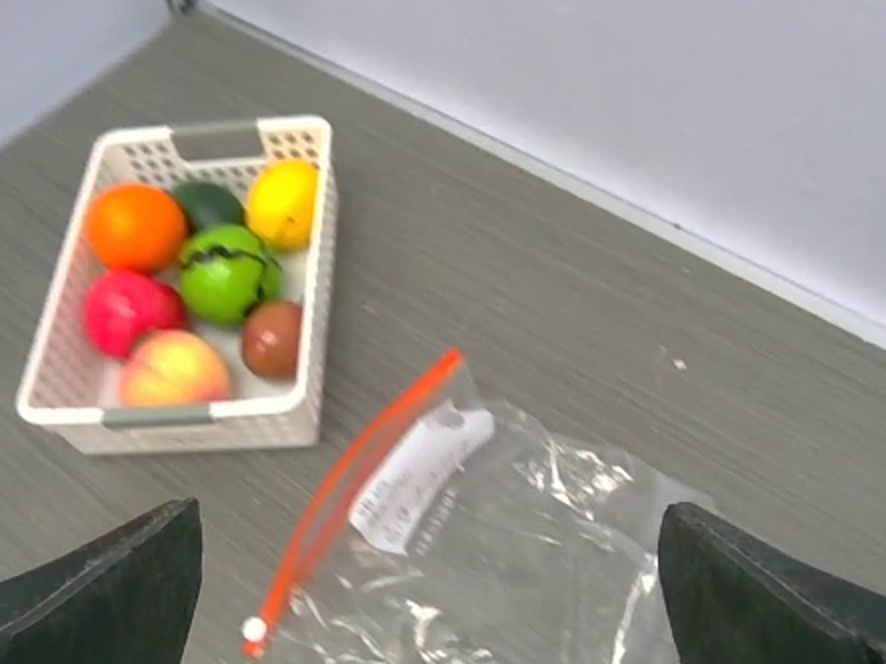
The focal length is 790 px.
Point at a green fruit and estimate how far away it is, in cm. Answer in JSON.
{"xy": [231, 275], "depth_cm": 61.2}
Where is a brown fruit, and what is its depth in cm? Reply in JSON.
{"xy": [271, 333], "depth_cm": 60.7}
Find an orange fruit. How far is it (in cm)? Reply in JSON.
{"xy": [137, 225], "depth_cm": 63.1}
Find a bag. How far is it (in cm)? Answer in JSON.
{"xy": [471, 575], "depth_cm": 55.4}
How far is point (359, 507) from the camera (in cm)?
52.5
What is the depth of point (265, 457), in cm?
61.5
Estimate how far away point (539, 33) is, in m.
0.662
